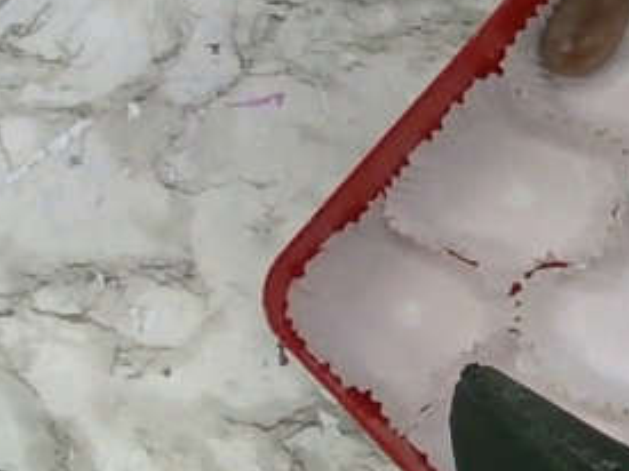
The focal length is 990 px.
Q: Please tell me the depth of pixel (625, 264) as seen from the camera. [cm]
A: 34.1 centimetres.
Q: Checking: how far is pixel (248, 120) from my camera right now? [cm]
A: 42.3 centimetres.
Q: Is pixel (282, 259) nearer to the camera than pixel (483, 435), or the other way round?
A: Pixel (483, 435).
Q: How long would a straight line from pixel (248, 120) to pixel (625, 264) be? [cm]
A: 16.5 centimetres.
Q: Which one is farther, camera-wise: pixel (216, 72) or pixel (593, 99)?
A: Pixel (216, 72).
